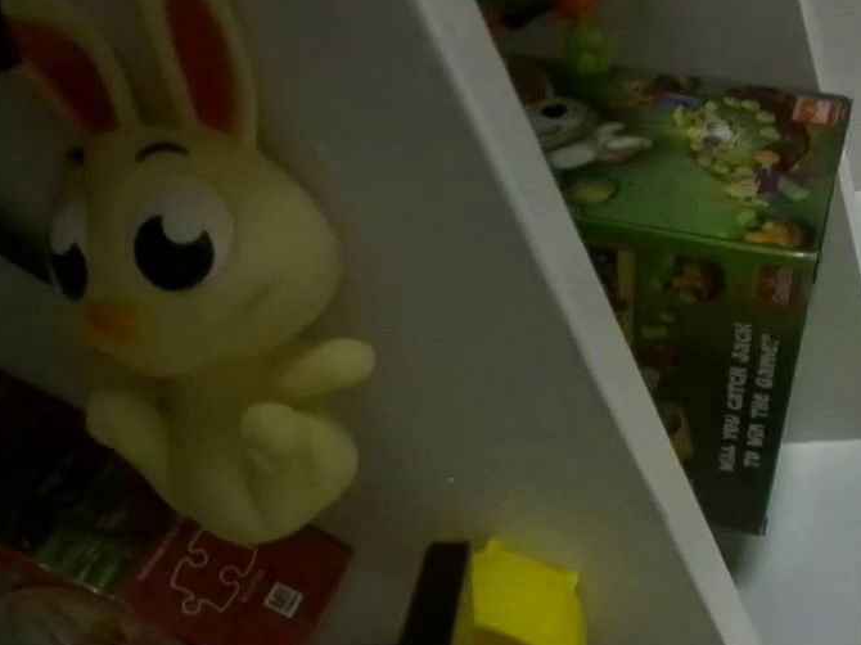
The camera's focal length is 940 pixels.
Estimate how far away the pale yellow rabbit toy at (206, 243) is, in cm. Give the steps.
Physical size ≈ 5.4 cm
Opposite edges: (52, 280), (325, 216)
Size in the image = sqrt((325 - 52)^2 + (280 - 216)^2) = 280 px
Distance = focal length * physical size / size in the image = 940 * 5.4 / 280 = 18.1 cm
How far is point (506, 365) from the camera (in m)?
0.226
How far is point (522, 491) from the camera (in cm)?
26.4
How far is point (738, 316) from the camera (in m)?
0.394
